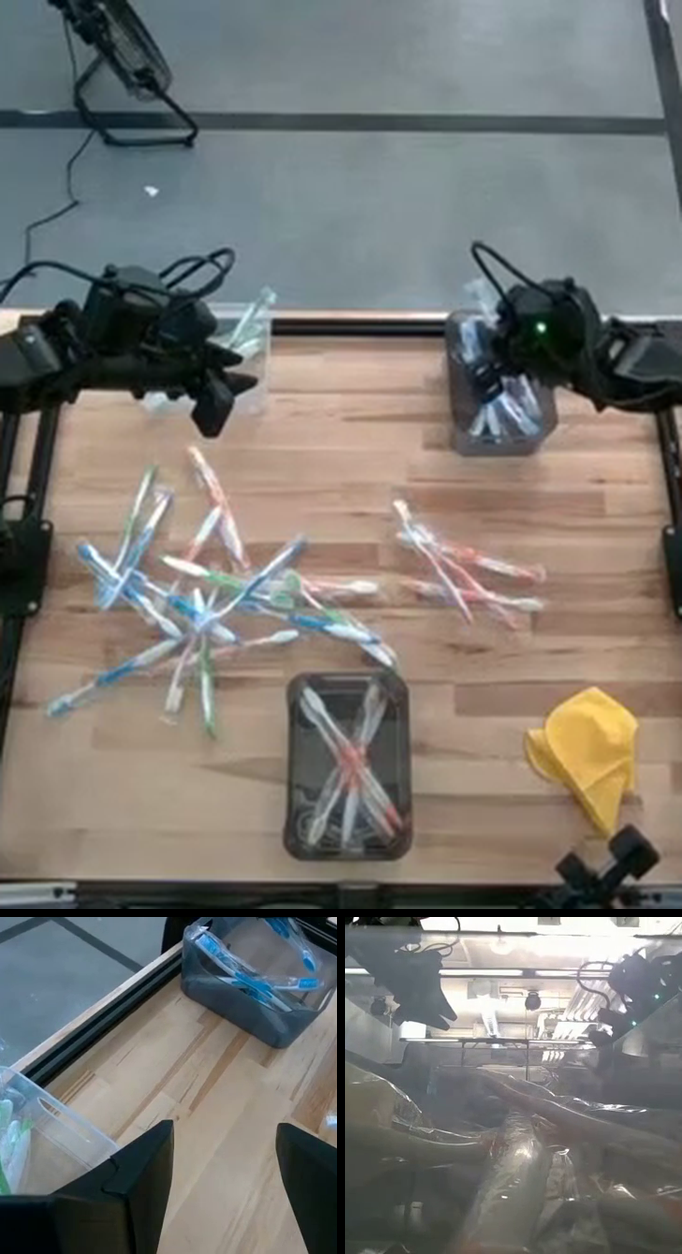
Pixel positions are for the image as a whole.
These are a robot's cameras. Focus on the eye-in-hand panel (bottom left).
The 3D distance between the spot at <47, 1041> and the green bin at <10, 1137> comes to 0.121 meters.
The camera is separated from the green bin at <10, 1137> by 0.265 meters.
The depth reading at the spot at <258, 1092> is 0.358 meters.
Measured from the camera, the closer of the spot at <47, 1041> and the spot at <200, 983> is the spot at <47, 1041>.
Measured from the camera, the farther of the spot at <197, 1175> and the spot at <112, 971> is the spot at <112, 971>.
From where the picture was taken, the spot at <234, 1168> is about 0.306 meters away.
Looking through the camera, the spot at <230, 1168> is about 0.305 meters away.
